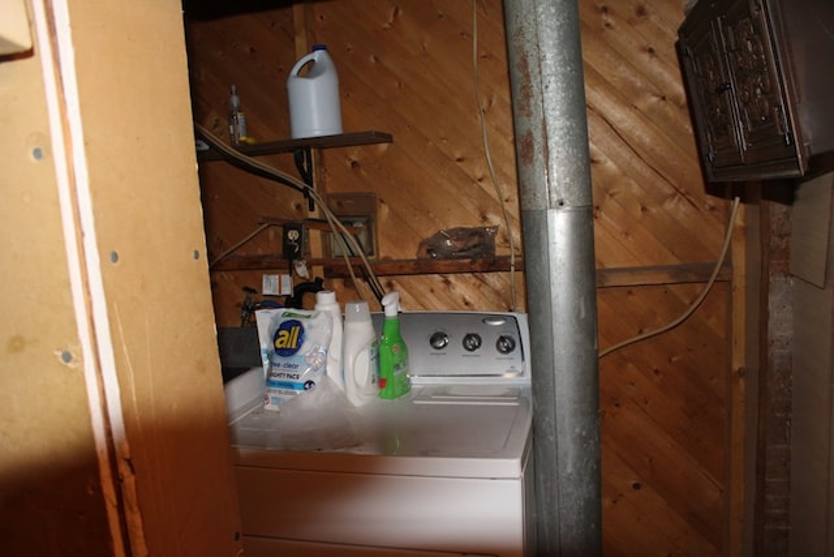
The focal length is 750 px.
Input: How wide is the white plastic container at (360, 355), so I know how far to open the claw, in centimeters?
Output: 9.3 cm
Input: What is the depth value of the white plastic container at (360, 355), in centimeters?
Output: 192.2 cm
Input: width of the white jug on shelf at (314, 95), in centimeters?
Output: 15.2 cm
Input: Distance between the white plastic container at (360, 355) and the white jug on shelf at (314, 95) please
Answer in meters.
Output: 0.859 m
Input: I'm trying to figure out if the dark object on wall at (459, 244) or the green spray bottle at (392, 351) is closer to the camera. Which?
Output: The green spray bottle
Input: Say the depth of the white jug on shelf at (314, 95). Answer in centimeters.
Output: 230.2 cm
